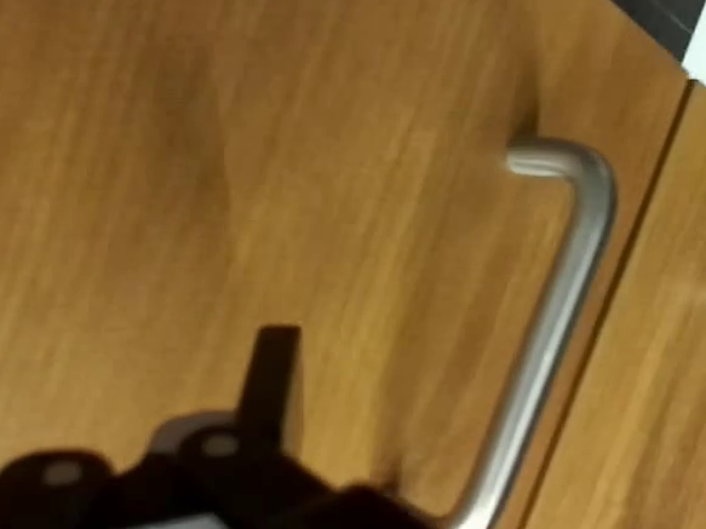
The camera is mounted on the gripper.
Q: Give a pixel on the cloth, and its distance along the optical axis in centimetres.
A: Can't see any cloth
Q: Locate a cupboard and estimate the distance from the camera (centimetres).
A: <136, 259>, 17.7 cm
